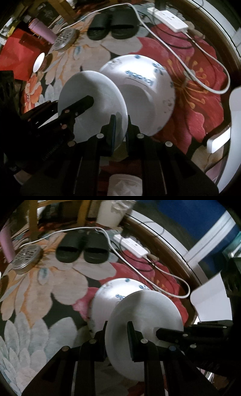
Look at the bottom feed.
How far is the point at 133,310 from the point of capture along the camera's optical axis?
0.13 m

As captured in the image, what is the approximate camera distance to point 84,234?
26.7 centimetres

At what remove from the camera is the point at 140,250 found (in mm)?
395

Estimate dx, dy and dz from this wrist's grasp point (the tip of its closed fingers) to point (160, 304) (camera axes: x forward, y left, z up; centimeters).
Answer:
(-1.0, -5.6, 3.0)

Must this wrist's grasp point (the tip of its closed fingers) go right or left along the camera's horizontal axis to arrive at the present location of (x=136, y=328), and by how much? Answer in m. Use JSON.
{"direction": "right", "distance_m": 0.027}

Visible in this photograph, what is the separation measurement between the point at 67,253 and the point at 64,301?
17.3cm

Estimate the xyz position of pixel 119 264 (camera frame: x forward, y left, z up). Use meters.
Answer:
(0.336, 0.002, 0.139)

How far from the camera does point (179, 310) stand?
0.35 m

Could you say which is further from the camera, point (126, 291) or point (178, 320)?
point (126, 291)

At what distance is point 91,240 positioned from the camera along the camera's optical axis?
0.27 m

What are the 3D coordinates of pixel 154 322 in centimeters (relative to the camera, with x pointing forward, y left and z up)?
(13.8, -5.4, -3.5)

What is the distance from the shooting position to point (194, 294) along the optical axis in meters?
0.29

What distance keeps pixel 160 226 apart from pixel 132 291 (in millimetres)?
508

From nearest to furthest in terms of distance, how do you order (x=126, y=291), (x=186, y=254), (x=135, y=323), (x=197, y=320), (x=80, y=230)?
(x=135, y=323) < (x=126, y=291) < (x=197, y=320) < (x=80, y=230) < (x=186, y=254)

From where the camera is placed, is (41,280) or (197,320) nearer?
(41,280)

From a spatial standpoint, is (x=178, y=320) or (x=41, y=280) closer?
(x=178, y=320)

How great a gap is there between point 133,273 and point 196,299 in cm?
28.8

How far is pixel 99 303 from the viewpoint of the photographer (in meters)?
0.19

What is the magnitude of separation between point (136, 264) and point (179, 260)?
0.944 feet

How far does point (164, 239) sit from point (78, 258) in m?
0.50

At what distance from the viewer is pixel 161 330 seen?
0.386ft

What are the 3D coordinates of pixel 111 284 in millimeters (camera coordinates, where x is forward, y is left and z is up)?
(211, 21, 36)

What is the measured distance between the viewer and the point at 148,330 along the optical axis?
0.14 m

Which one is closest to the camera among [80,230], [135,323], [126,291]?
[135,323]

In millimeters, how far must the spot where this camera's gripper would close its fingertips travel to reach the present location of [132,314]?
24

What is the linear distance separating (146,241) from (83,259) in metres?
0.43

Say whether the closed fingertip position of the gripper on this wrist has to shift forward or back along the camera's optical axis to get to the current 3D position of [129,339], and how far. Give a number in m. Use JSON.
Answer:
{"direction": "back", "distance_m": 0.039}
